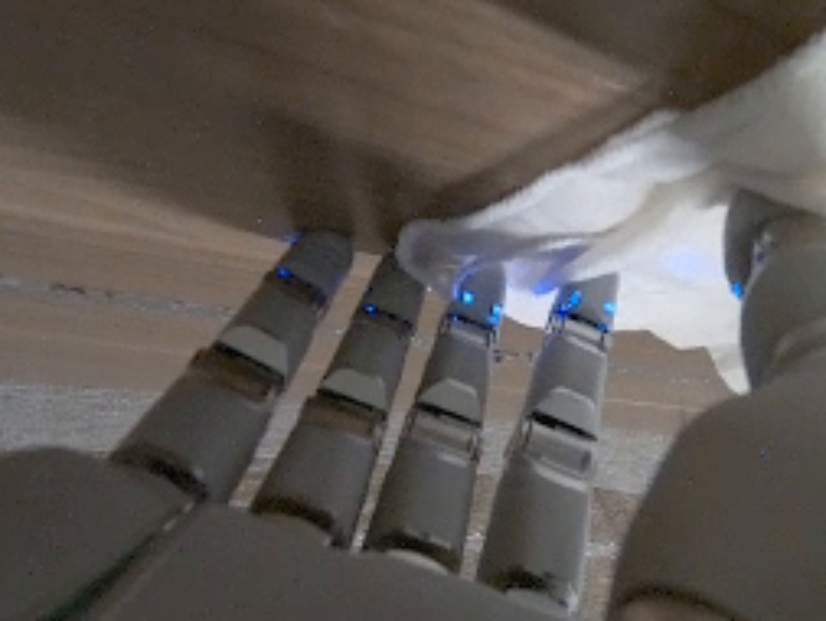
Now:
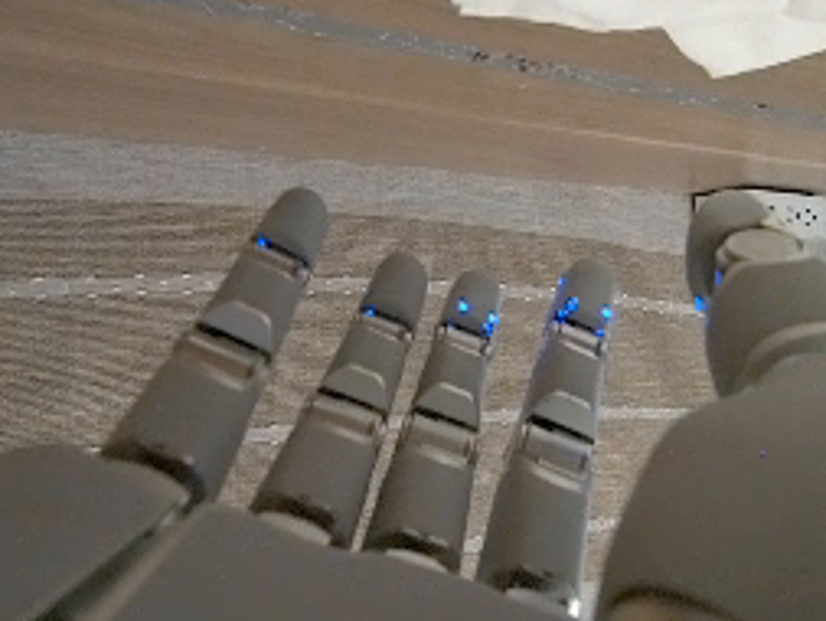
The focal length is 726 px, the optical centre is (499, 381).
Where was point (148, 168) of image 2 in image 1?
[93, 415]
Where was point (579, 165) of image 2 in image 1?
hidden
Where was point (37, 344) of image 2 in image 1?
out of view
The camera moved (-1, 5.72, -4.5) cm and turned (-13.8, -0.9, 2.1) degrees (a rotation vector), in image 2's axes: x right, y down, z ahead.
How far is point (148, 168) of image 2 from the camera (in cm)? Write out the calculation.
Match in image 1: (93, 415)
Lens distortion: small, but non-square pixels can throw off triangulation
Depth by eye ≈ 52.6 cm
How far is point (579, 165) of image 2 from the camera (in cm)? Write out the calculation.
Match in image 1: hidden, so can't triangulate
Depth by eye ≈ 64.0 cm
